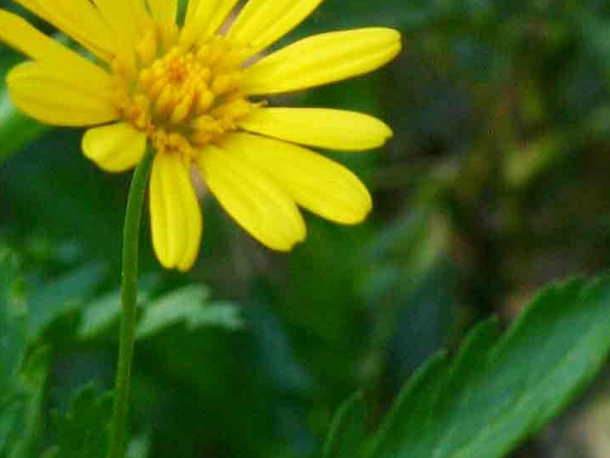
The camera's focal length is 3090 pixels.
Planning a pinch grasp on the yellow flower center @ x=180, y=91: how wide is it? 0.015 metres wide.
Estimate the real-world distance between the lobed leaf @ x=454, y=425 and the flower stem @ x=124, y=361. Around 0.065 metres, point to point.
